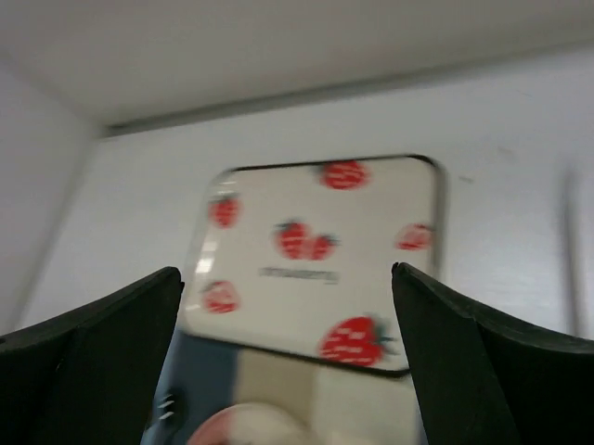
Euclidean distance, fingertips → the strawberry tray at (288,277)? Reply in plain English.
The Euclidean distance from the gripper fingertips to the strawberry tray at (288,277) is 33.7 centimetres.
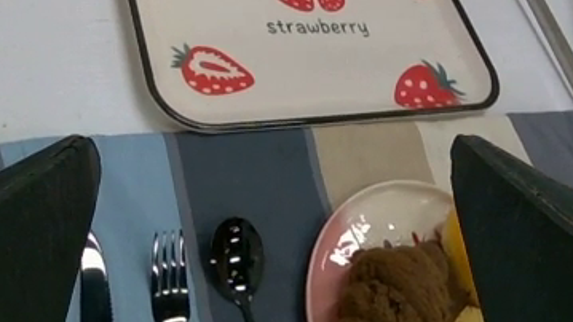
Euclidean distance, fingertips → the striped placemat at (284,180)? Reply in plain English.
The Euclidean distance from the gripper fingertips to the striped placemat at (284,180) is 32.2 centimetres.
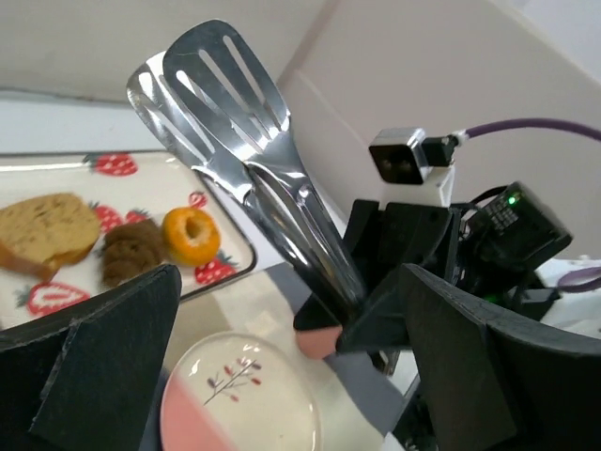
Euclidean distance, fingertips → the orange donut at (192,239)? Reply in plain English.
The Euclidean distance from the gripper fingertips to the orange donut at (192,239) is 40.0 centimetres.
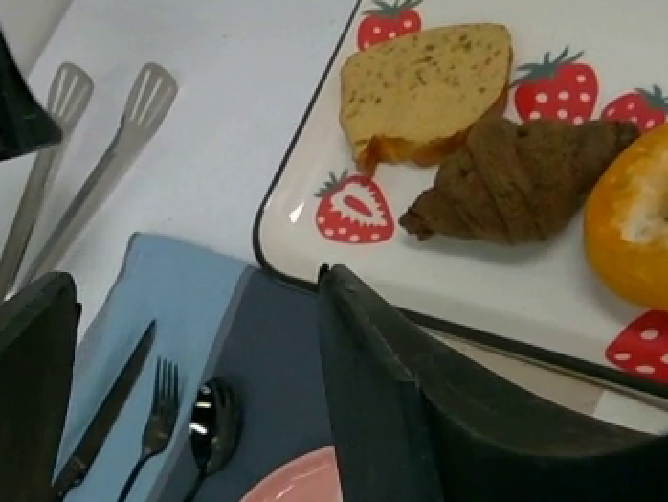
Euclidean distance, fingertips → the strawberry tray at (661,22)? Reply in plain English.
The Euclidean distance from the gripper fingertips to the strawberry tray at (661,22) is 37.4 centimetres.
